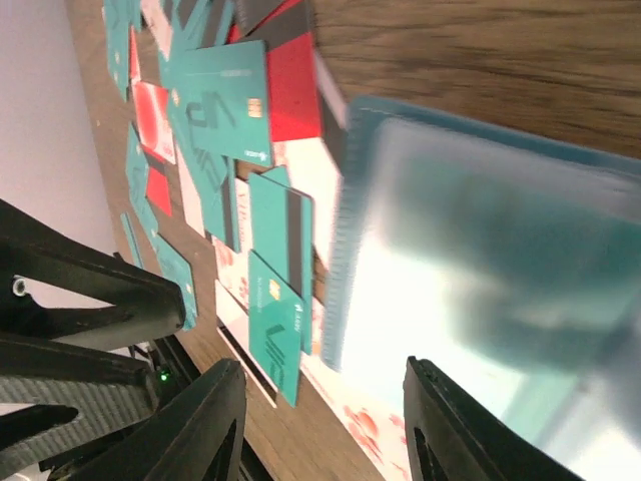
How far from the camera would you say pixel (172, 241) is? 0.352 metres.
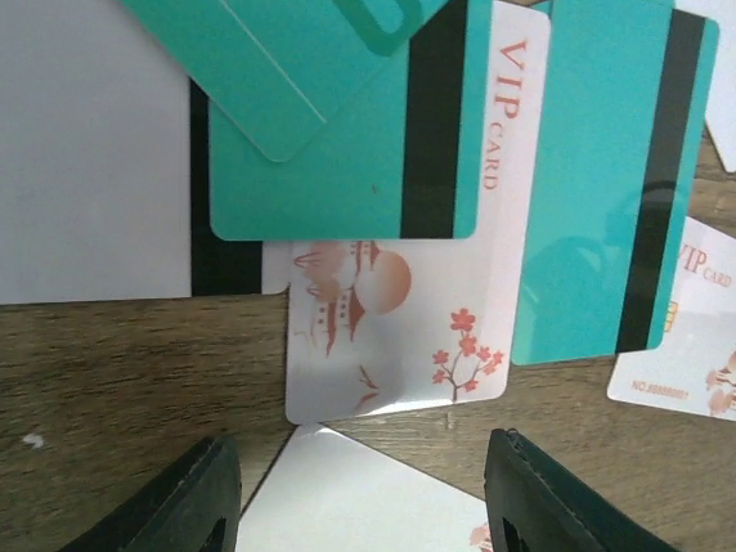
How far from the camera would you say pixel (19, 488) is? 0.082 metres.
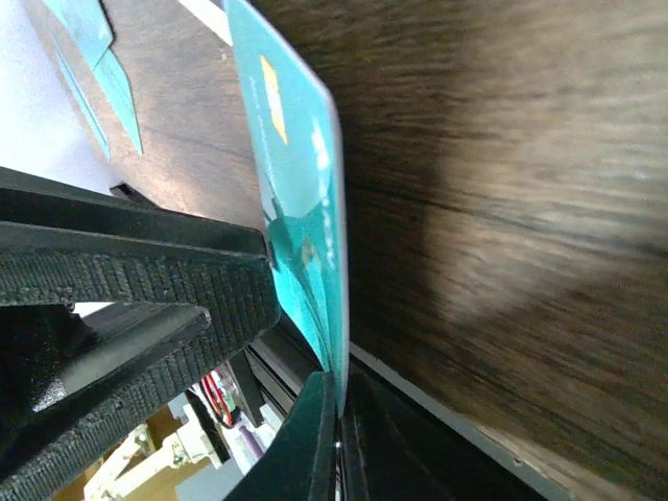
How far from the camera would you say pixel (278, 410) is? 0.207 metres.
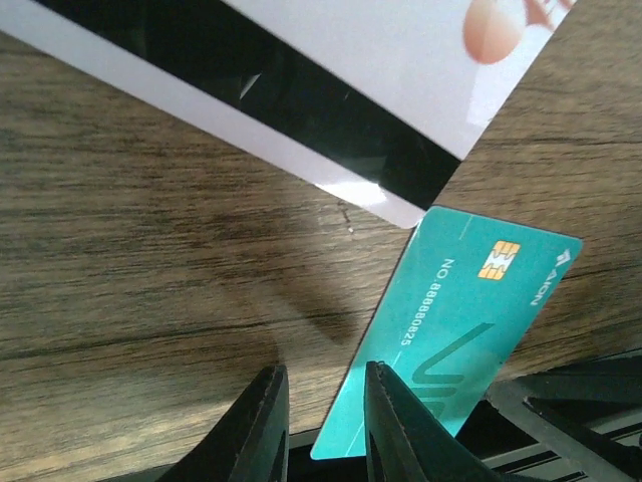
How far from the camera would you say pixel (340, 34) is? 0.062 metres.
